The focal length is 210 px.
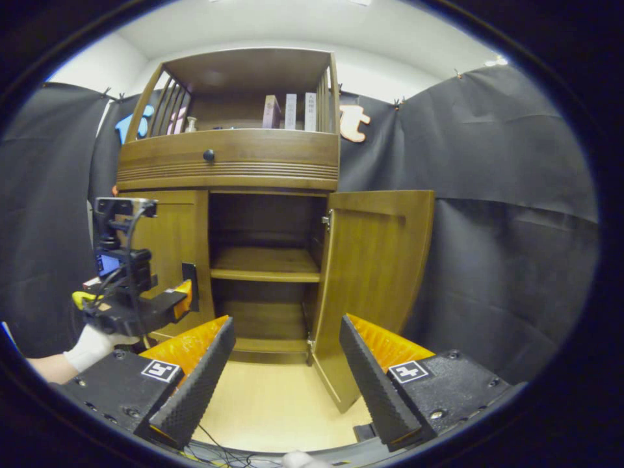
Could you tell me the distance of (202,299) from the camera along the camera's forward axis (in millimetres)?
439

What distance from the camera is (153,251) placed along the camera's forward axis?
394 mm

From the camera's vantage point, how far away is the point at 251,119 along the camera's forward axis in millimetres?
682

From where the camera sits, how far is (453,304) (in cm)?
70.7

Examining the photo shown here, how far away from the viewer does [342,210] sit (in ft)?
1.242

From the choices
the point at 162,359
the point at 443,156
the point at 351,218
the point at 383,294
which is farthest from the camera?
the point at 443,156

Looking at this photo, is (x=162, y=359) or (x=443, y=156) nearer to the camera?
(x=162, y=359)

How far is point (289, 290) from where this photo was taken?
30.79 inches

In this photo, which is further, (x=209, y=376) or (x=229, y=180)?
(x=229, y=180)

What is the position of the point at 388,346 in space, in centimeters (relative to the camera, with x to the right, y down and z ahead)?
(4.7, 7.3, 9.9)

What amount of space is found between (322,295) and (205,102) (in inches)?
36.30

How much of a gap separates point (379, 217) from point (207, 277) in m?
0.398

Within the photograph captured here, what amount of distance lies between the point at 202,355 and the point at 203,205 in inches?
15.49

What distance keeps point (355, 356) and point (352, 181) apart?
100.9 cm

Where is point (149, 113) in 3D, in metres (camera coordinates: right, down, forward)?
(-0.757, -0.686, 0.598)

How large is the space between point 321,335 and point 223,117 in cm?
91.2

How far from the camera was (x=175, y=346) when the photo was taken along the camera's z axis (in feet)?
0.269

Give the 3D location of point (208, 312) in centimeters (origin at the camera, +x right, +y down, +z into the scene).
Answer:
(-25.9, 22.9, 44.8)

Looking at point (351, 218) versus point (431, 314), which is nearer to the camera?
point (351, 218)

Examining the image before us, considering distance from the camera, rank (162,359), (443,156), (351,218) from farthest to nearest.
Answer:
(443,156)
(351,218)
(162,359)

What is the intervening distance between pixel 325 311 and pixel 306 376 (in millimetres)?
274

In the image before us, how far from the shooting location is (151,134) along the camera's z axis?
1.346 feet

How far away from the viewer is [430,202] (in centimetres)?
18.5
